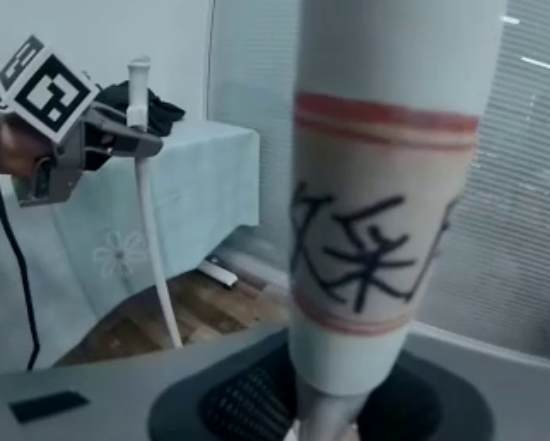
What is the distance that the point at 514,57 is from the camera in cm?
44.2

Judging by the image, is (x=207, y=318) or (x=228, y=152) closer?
(x=228, y=152)

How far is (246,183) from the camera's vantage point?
3.493ft

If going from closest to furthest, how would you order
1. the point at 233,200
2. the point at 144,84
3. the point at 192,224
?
the point at 144,84 → the point at 192,224 → the point at 233,200

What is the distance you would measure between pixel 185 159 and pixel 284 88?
44.9 cm

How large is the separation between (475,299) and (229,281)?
109.9 cm

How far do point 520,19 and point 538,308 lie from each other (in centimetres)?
102.9

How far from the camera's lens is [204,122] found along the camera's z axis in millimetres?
1048

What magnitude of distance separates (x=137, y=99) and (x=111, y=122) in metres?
0.042

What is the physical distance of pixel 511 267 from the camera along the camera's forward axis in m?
0.673

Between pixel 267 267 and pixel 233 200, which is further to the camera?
pixel 267 267

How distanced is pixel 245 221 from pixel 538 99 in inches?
45.98

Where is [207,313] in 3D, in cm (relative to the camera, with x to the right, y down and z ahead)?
(-30.6, 41.3, 114.8)

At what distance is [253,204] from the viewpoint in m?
1.130

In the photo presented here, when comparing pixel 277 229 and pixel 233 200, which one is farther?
pixel 277 229

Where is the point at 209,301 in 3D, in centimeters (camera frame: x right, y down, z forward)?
(-31.1, 37.8, 121.1)

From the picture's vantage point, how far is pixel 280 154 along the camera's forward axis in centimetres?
100.6

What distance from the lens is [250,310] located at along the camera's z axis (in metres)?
1.174

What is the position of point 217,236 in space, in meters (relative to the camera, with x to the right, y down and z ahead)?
(-0.223, 0.064, 1.024)

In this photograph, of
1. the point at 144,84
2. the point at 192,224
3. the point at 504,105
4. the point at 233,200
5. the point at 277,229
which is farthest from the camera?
the point at 277,229

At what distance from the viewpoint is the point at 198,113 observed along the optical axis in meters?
1.114

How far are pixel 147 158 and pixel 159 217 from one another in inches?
18.79

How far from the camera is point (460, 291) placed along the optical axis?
81.7 centimetres
